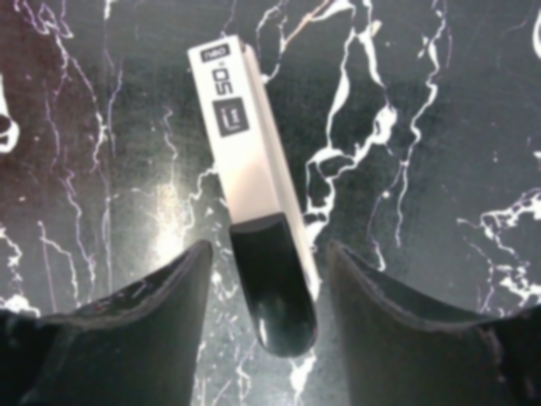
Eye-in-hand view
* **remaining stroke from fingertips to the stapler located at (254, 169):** 0.9 in.
